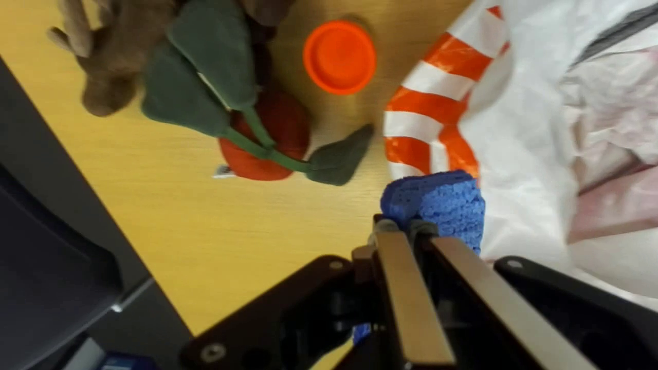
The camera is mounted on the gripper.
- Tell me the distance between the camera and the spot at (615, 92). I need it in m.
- Looks like 0.284 metres.
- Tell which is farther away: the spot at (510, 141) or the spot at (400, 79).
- The farther one is the spot at (400, 79).
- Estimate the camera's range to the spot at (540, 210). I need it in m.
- Depth: 0.260 metres.
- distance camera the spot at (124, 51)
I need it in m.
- Approximately 0.287 metres.
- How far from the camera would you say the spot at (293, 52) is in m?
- I'd estimate 0.329 metres.
